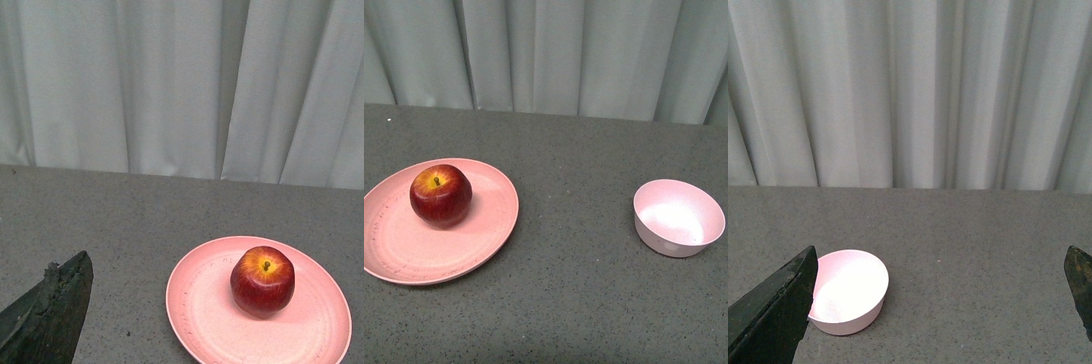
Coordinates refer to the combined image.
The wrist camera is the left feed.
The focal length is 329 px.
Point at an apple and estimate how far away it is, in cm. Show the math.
Location: (263, 280)
Opposite edges: (243, 309), (283, 255)
Span in pixels = sqrt((283 - 243)^2 + (309 - 255)^2) = 67 px
Actual span: about 8.2 cm
Distance = focal length * actual span / span in pixels = 329 * 8.2 / 67 = 40.3 cm
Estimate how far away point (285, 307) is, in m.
0.42
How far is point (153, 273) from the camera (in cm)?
47.7
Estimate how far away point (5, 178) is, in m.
0.68
